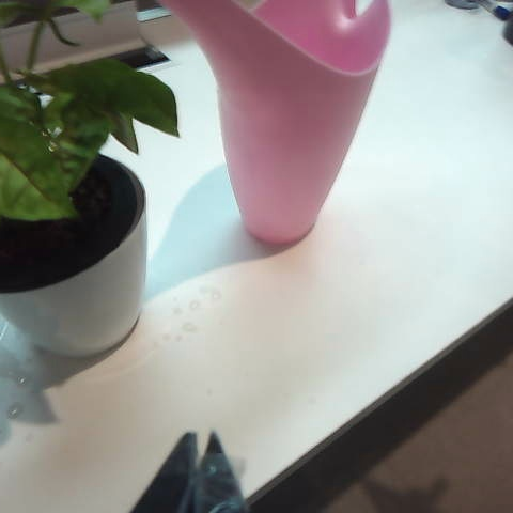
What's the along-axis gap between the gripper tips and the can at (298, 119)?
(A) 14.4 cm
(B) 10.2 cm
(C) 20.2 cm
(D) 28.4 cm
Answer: D
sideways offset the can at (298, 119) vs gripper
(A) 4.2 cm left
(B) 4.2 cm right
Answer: B
